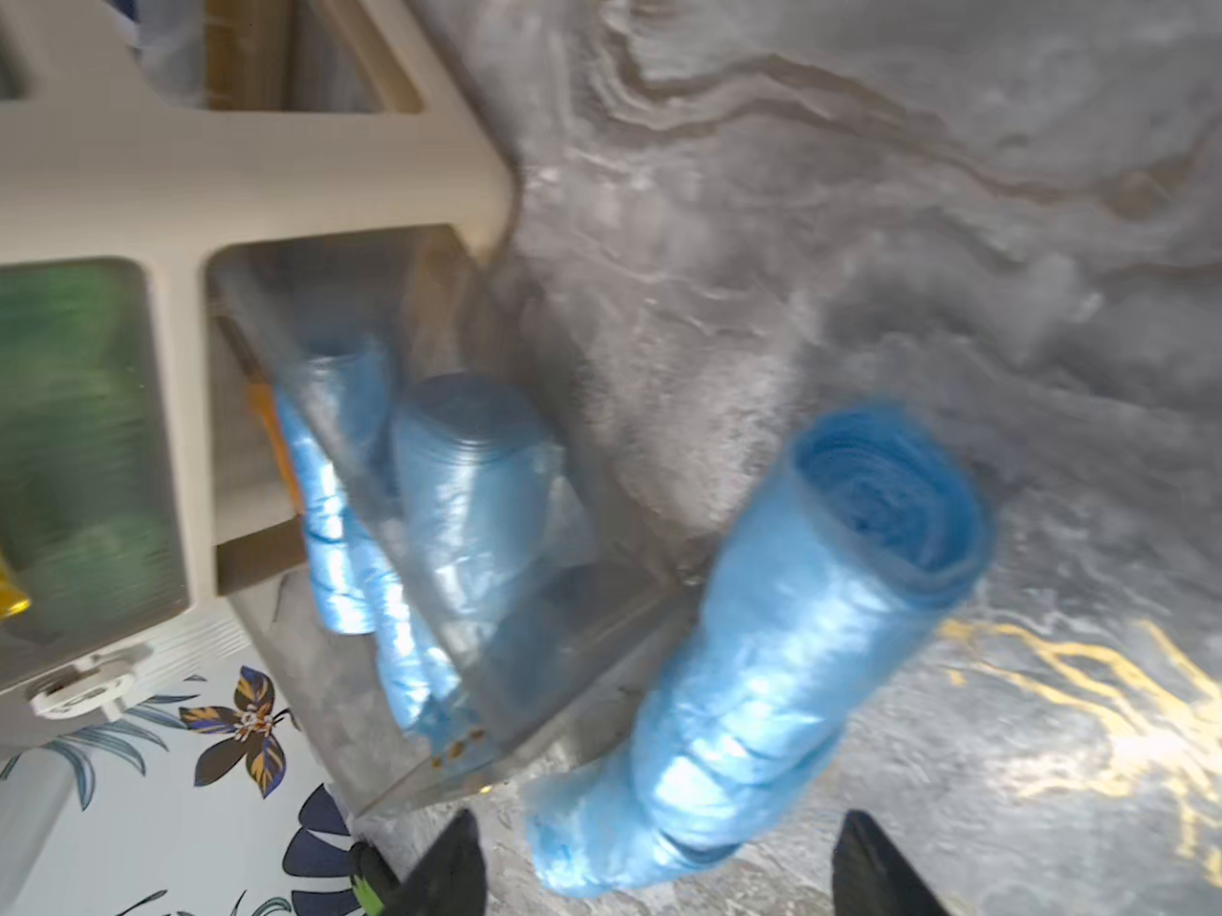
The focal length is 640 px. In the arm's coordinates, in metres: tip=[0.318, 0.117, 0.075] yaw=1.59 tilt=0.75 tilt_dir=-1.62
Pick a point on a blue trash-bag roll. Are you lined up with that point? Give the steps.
Blue trash-bag roll: pixel (477, 457)
Spot straight below the gripper: (796, 724)
Offset right in the picture ≈ -0.079 m
Offset up in the picture ≈ 0.033 m
Picture right, in the arm's axes = (cos(yaw), sin(yaw)) = (cos(1.59), sin(1.59)) = (-0.019, 1.000)
Picture up, in the arm's axes = (-sin(yaw), cos(yaw)) = (-1.000, -0.019)
Move = offset right × picture right + offset up × picture up = -0.079 × (-0.019, 1.000) + 0.033 × (-1.000, -0.019) = (-0.031, -0.080) m
Target = tip + move = (0.318, 0.117) + (-0.031, -0.080) = (0.287, 0.037) m
Distance to move = √((-0.031)² + (-0.080)²) = 0.086 m
Lined up (within 0.02 m)? 0.086 ≥ 0.02, so no
